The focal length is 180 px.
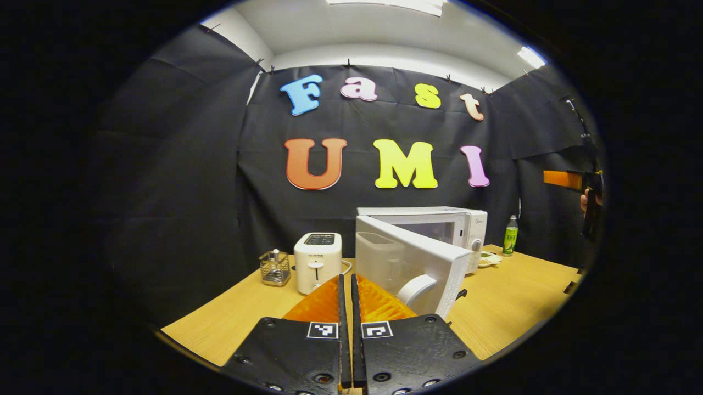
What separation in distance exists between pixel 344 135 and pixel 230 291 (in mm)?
881

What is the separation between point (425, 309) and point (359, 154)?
2.645ft

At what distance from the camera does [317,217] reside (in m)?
0.804

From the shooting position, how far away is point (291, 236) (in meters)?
0.796

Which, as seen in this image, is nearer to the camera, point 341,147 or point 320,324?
point 320,324

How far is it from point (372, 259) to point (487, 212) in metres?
0.927

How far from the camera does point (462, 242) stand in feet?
1.440

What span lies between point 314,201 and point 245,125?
616mm

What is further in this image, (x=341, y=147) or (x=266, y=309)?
(x=341, y=147)

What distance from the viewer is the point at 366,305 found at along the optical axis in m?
0.092

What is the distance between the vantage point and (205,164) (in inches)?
21.27

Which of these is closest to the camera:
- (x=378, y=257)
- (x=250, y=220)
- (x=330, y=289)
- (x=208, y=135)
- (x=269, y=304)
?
(x=330, y=289)

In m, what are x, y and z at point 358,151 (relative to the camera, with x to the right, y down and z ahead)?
(0.043, -0.278, 0.839)

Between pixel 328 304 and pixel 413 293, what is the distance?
0.252 feet

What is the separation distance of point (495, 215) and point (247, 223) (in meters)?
1.414

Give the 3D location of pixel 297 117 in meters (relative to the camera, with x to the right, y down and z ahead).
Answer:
(-0.281, -0.511, 0.820)

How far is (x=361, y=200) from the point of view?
2.692 ft

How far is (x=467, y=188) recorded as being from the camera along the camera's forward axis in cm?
82.4

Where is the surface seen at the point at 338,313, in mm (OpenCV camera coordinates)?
(-7, 75, 83)

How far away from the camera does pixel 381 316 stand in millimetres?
78

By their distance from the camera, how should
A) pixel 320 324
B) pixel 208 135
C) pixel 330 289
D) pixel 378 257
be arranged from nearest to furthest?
pixel 320 324 → pixel 330 289 → pixel 378 257 → pixel 208 135

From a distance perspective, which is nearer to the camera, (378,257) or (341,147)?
(378,257)

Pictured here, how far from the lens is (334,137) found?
0.836 metres
